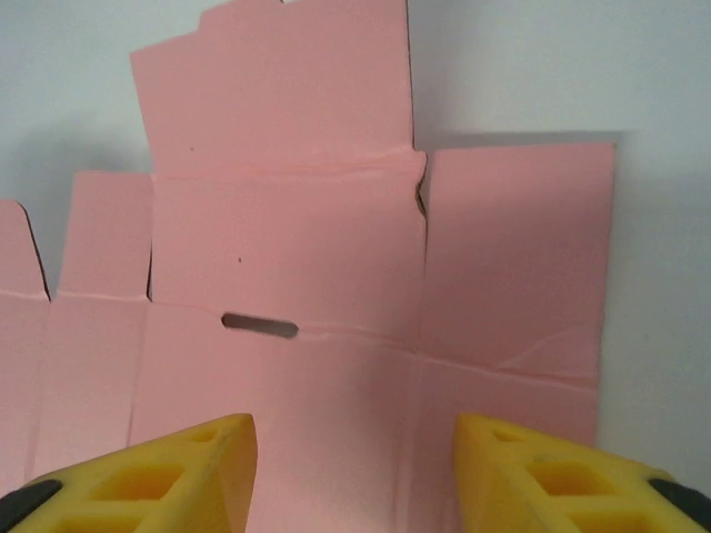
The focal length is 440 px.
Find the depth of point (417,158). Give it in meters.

about 0.113 meters

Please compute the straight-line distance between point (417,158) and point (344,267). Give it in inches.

about 1.4 inches

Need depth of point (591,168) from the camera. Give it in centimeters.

about 9.5 centimeters

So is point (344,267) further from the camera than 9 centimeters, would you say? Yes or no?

yes

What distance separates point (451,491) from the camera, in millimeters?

about 99 millimeters

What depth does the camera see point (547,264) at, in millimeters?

about 97 millimeters

